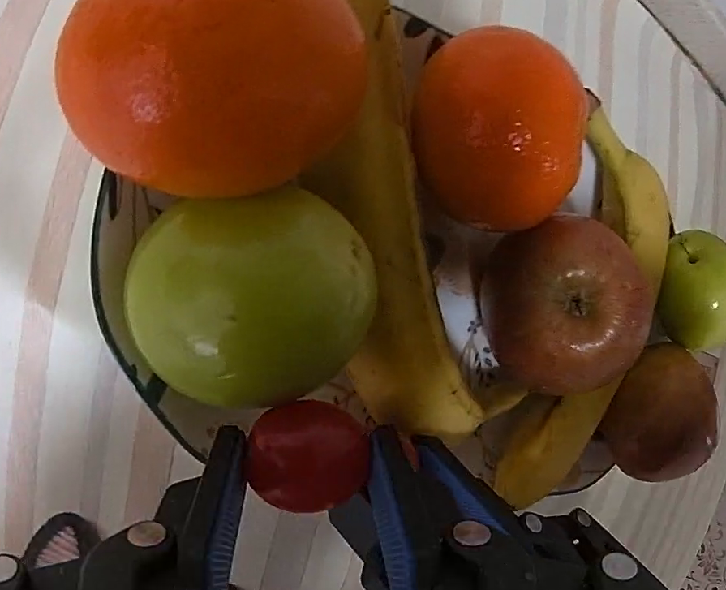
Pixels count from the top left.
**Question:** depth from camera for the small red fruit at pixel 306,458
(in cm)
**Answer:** 10.7

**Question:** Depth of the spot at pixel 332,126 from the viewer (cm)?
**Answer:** 9.6

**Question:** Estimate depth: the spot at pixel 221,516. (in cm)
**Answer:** 8.4

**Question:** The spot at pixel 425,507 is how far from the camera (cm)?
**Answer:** 8.8

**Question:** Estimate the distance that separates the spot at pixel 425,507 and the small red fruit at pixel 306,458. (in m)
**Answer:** 0.031

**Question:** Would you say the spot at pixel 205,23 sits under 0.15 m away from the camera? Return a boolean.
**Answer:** true

